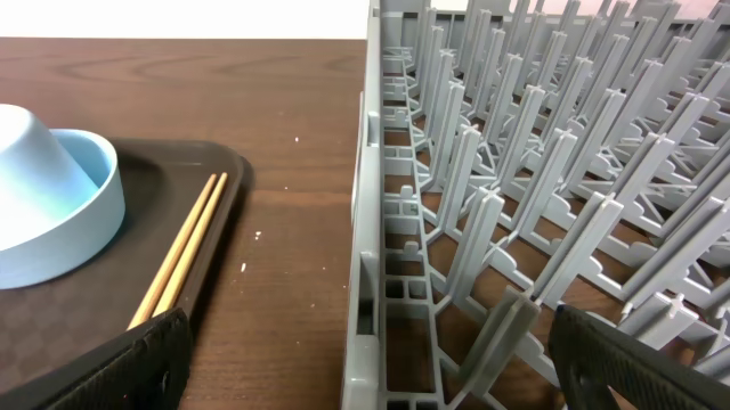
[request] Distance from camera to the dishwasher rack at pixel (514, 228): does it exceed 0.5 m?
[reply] No
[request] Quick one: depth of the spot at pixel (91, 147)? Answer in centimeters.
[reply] About 26.7 cm
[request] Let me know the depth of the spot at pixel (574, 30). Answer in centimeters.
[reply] About 41.3 cm
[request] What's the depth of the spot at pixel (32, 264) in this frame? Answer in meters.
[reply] About 0.215 m
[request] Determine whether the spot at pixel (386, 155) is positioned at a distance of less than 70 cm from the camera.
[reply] Yes
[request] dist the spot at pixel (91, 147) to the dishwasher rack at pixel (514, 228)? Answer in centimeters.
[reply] About 30.9 cm
